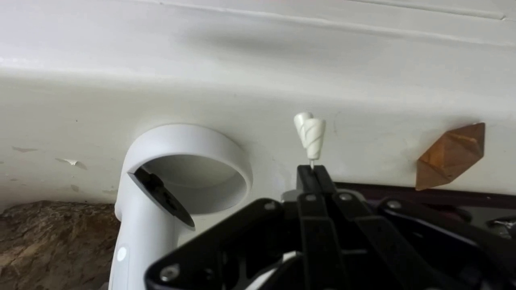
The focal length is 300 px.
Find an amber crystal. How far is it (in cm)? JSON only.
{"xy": [449, 157], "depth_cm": 21.7}
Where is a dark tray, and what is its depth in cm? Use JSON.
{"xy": [375, 190], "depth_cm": 27.0}
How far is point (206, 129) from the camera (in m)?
0.20
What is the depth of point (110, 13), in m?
0.20
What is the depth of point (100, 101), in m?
0.19
